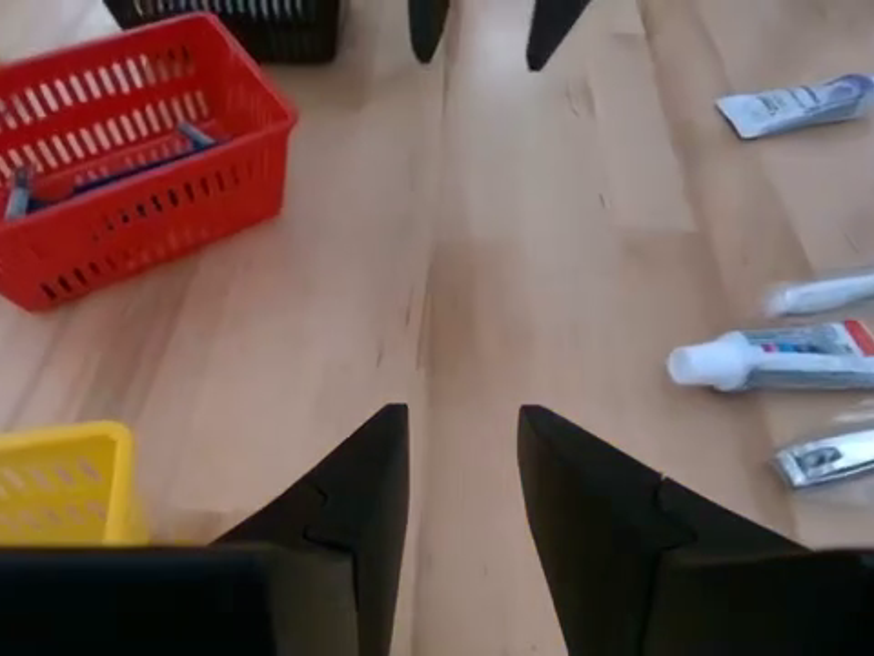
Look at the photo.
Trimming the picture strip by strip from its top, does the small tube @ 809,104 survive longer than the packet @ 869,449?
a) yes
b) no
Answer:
b
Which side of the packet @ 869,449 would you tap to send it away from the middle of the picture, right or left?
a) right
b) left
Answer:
b
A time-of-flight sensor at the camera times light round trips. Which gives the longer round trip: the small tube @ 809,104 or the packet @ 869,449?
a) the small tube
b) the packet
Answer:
a
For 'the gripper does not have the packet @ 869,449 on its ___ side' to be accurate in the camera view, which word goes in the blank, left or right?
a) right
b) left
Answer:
b
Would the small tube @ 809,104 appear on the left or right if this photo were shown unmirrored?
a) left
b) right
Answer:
b
